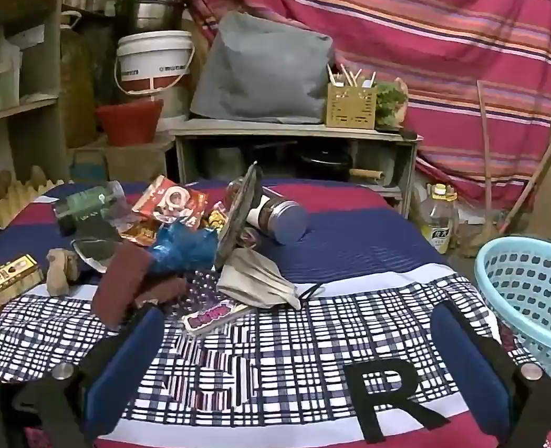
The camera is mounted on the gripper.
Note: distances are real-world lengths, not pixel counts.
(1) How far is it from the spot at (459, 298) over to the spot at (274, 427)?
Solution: about 8.9 inches
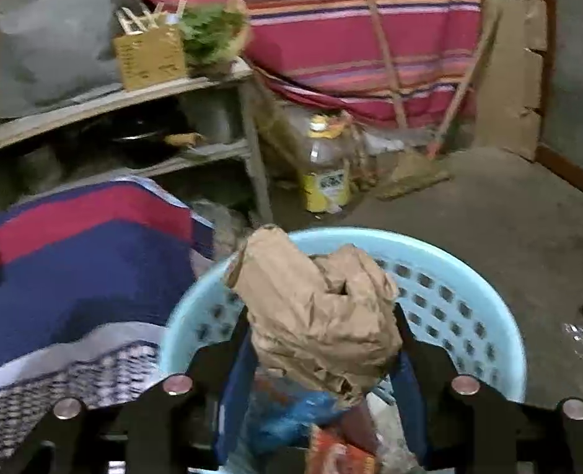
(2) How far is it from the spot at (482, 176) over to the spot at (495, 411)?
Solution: about 58.4 inches
